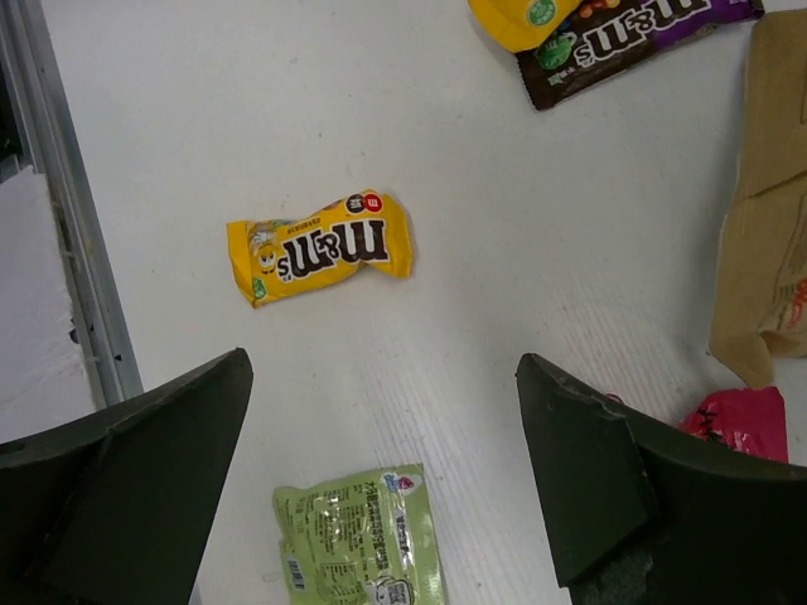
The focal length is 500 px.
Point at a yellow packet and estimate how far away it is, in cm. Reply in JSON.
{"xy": [281, 259], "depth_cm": 32.4}
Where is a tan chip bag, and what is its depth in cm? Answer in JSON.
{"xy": [760, 305], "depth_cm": 19.4}
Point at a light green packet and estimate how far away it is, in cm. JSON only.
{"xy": [359, 542], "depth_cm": 29.4}
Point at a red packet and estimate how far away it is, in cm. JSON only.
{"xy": [740, 419], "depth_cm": 24.4}
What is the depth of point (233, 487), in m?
0.336
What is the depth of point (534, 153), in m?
0.307
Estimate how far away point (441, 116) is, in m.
0.327
